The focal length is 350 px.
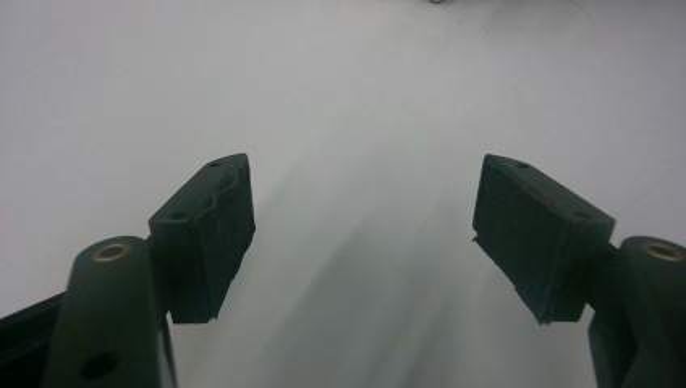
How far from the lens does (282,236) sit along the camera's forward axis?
0.130m

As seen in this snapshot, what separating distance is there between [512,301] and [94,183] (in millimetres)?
175

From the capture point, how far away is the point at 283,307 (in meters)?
0.115

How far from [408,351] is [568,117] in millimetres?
112

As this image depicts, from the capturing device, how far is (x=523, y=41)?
0.168 metres

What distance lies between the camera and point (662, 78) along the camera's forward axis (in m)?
0.144

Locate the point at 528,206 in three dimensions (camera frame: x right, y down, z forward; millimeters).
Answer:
(43, 3, 81)

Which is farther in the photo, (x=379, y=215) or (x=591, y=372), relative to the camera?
(x=379, y=215)

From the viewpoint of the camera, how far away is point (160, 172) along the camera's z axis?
15.5 cm

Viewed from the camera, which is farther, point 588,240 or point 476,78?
point 476,78

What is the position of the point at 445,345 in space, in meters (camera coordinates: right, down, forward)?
(0.030, 0.044, 0.103)

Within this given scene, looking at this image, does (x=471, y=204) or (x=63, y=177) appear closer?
(x=471, y=204)

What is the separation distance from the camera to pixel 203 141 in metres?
0.162

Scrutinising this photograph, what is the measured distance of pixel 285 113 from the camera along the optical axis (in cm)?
16.4

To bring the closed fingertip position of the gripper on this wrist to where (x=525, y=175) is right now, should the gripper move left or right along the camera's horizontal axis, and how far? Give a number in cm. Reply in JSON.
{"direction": "right", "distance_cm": 4.1}

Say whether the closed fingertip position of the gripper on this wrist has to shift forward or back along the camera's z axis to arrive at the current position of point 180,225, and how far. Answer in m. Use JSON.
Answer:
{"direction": "back", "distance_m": 0.037}

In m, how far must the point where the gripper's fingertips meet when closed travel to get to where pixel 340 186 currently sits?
0.031

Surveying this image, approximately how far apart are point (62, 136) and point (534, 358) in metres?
0.226

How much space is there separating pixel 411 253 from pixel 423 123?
0.194 ft

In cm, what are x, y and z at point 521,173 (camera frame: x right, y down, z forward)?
(4.5, -0.5, 8.8)

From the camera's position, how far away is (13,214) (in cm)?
15.4

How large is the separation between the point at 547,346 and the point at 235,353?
0.093 m

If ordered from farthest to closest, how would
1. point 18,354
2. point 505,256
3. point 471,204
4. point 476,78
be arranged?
point 476,78
point 471,204
point 505,256
point 18,354

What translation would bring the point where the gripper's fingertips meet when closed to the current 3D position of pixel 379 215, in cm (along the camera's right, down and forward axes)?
(0.8, 1.3, 2.1)

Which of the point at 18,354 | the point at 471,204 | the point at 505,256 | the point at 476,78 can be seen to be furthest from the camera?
the point at 476,78

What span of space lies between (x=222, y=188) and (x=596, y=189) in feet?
0.405

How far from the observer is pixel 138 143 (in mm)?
167
